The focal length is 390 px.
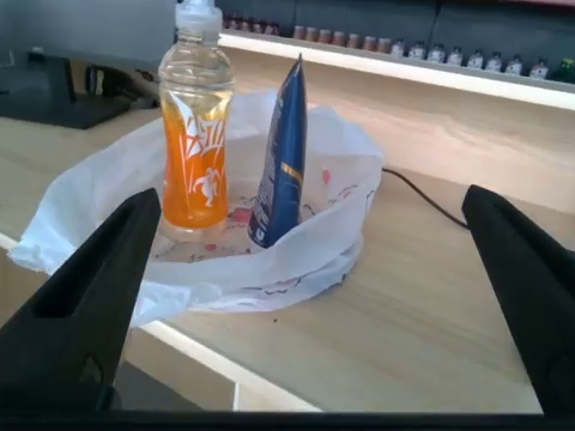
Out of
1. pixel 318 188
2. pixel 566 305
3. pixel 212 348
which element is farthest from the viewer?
pixel 318 188

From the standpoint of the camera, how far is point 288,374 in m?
0.261

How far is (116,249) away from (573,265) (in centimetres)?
10.3

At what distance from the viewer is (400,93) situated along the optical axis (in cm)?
59.4

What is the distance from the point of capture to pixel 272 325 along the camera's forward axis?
0.300 metres

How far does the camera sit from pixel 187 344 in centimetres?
27.7

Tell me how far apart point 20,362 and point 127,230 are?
0.041m

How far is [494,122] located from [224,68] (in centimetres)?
40.9

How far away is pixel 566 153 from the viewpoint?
0.522m

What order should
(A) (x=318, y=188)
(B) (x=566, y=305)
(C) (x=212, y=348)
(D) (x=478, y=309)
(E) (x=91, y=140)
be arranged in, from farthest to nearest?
1. (E) (x=91, y=140)
2. (A) (x=318, y=188)
3. (D) (x=478, y=309)
4. (C) (x=212, y=348)
5. (B) (x=566, y=305)

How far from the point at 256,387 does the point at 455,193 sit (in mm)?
433

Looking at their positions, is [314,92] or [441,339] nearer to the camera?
[441,339]

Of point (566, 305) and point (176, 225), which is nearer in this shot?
point (566, 305)

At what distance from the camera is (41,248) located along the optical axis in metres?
0.230

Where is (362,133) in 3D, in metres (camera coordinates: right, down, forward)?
(0.080, -0.087, 0.419)

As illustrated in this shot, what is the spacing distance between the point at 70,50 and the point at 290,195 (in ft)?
1.857

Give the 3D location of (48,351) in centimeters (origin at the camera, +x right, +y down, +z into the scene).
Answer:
(-3.9, 2.2, 6.5)

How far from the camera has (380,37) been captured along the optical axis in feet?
6.014

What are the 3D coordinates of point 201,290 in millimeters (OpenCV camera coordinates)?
(-50, 44, 230)

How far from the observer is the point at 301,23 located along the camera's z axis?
193.4 cm

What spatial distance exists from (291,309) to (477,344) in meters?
0.147

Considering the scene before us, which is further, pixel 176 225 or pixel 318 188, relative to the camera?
pixel 318 188

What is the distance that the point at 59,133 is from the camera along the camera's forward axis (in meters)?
0.621
